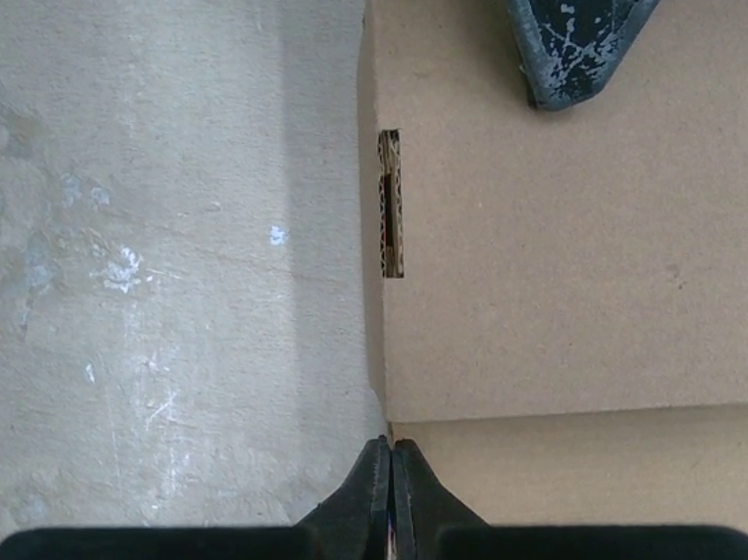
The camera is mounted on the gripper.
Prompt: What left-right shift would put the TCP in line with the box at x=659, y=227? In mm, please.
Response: right: 57 mm

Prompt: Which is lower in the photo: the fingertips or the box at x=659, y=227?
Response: the fingertips

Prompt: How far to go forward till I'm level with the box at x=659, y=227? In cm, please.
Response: ~2.1 cm

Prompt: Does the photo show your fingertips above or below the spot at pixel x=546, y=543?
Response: above

